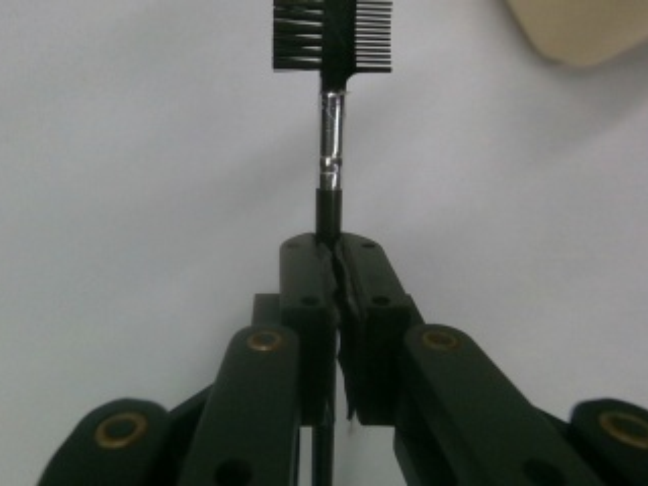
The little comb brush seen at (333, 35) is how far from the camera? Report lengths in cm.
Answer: I'd say 8.5 centimetres.
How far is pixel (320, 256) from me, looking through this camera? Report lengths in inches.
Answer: About 3.8 inches from the camera.
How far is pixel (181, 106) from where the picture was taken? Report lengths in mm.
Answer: The camera is 152 millimetres from pixel (181, 106).
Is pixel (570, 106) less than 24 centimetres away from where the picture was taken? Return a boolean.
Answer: True
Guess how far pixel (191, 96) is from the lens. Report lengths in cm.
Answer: I'd say 15.3 centimetres.
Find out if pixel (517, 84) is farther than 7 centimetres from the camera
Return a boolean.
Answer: True
